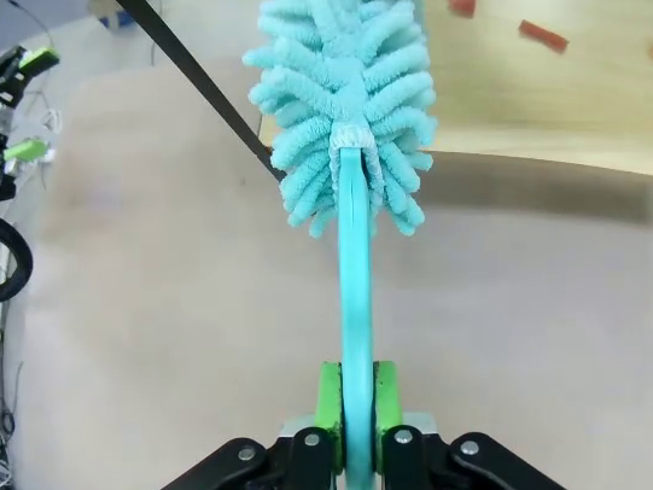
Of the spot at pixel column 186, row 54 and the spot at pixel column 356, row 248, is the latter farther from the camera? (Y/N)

N

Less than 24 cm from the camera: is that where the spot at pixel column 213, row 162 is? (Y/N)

N

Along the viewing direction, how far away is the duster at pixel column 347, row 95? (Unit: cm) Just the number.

12.4

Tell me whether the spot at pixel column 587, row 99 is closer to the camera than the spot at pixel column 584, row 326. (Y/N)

Y

